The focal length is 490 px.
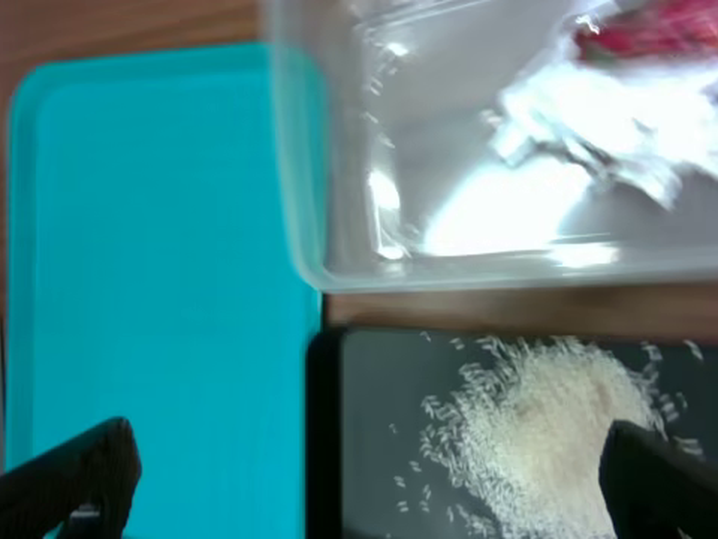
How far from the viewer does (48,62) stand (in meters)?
0.433

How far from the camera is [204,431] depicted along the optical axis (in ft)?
1.263

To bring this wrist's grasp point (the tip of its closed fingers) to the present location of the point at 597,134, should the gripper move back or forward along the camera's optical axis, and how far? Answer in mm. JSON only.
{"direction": "forward", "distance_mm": 139}

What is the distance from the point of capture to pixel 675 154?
242mm

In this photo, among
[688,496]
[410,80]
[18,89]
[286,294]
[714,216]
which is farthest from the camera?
[18,89]

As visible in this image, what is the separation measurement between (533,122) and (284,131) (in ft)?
0.449

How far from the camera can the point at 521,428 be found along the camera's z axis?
0.995ft

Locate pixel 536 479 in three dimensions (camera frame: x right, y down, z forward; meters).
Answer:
(0.111, 0.132, 0.301)

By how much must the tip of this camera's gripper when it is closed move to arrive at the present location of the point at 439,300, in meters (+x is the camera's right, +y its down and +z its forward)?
(0.052, -0.014, 0.226)

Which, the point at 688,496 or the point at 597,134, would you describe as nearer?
the point at 688,496

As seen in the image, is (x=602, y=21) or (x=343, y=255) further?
(x=343, y=255)

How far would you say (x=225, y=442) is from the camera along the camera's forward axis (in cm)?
37.9

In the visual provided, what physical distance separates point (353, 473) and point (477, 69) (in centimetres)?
28.4

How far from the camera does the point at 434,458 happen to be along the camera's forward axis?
323 millimetres

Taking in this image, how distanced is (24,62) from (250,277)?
0.306 m

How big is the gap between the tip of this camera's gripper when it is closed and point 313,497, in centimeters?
25.4

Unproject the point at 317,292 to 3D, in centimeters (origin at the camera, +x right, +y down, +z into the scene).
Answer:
(-2.9, 1.6, 34.2)

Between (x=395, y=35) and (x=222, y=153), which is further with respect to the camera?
(x=222, y=153)

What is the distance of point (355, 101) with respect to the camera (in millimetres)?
328

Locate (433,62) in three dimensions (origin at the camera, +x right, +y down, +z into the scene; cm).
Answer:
(4.8, -13.4, 31.1)

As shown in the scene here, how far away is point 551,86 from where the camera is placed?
0.760 ft

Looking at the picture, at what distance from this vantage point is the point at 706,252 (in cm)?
26.6

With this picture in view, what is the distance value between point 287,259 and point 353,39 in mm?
158

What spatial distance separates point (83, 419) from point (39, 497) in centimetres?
42.2

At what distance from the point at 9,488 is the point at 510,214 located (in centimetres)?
28.0

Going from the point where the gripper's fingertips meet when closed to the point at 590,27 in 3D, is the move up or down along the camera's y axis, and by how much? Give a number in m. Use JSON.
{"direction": "up", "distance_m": 0.153}

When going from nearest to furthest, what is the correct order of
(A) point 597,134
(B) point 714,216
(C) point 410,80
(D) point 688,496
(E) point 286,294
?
(D) point 688,496
(A) point 597,134
(B) point 714,216
(C) point 410,80
(E) point 286,294
